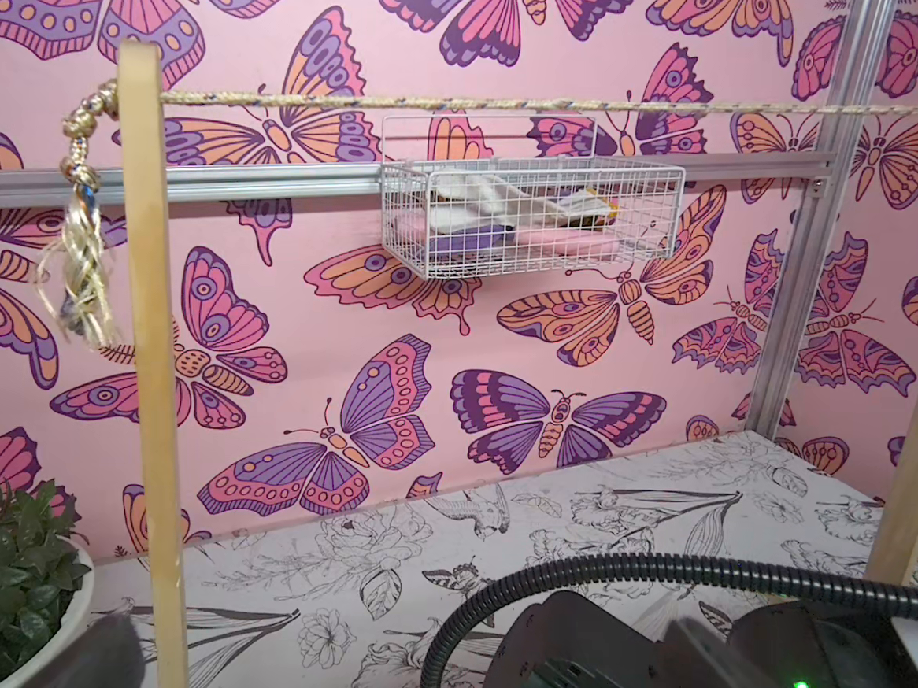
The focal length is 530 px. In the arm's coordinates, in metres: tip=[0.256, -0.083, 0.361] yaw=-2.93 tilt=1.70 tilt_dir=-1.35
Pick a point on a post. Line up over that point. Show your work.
Post: pixel (154, 375)
Going straight down, the gripper lands: below the picture
Gap right in the picture ≈ -0.092 m
Gap up in the picture ≈ 0.107 m
Picture right, in the arm's axes = (cos(yaw), sin(yaw)) = (cos(-2.93), sin(-2.93)) = (-0.978, -0.210)
Picture up, in the arm's axes = (-sin(yaw), cos(yaw)) = (0.210, -0.978)
Move = gap right × picture right + gap up × picture up = -0.092 × (-0.978, -0.210) + 0.107 × (0.210, -0.978) = (0.112, -0.085) m
New position = tip + move = (0.256, -0.083) + (0.112, -0.085) = (0.368, -0.168) m
Length of the move = √(0.112² + (-0.085)²) = 0.141 m
Lined up before the move (within 0.02 m)? 0.141 ≥ 0.02, so no
